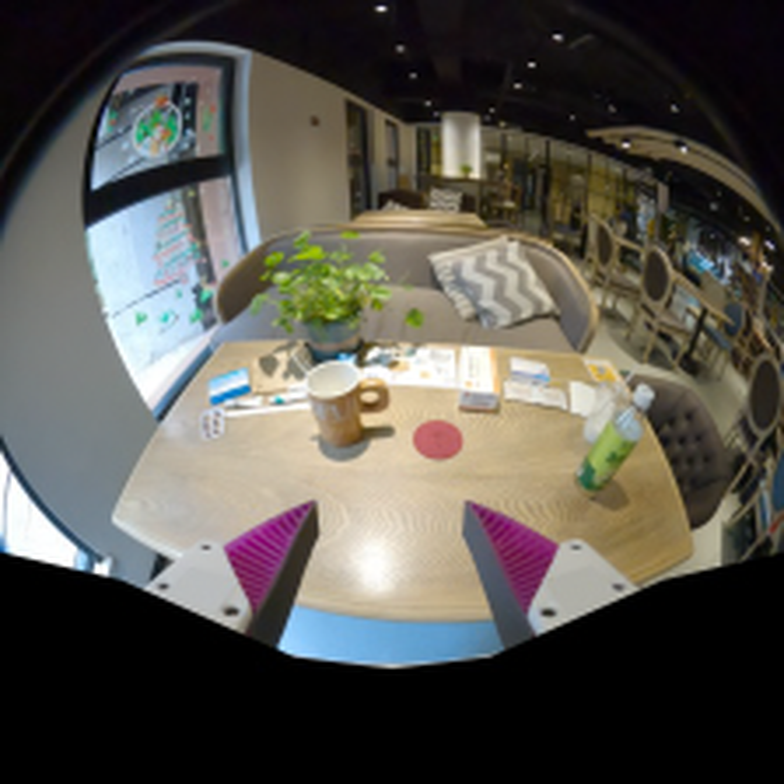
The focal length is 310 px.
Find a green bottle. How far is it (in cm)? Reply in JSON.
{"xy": [621, 435], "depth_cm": 33.9}
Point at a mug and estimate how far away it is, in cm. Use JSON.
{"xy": [337, 418], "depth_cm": 47.5}
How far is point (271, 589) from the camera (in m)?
0.075
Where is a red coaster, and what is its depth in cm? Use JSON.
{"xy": [435, 439], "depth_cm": 54.0}
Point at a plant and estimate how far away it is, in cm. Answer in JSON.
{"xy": [323, 288], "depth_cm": 59.5}
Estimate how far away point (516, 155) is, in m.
4.196
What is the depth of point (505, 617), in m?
0.072
